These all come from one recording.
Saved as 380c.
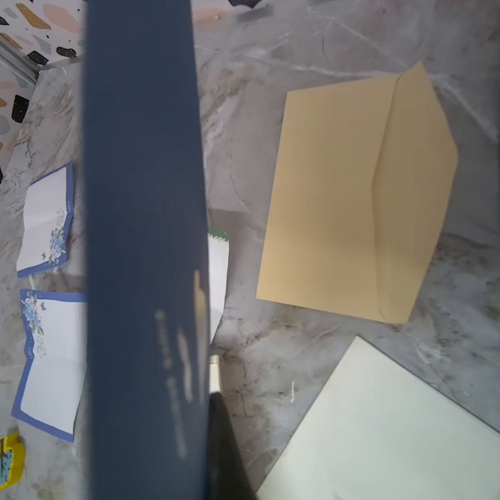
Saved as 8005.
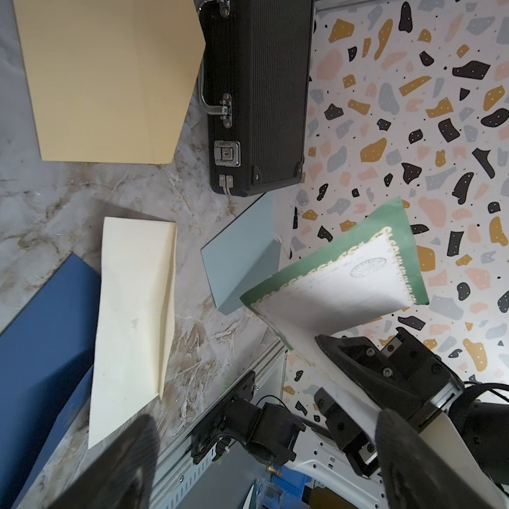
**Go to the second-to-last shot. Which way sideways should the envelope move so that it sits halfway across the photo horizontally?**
Left

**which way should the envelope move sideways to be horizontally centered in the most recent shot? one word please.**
Right

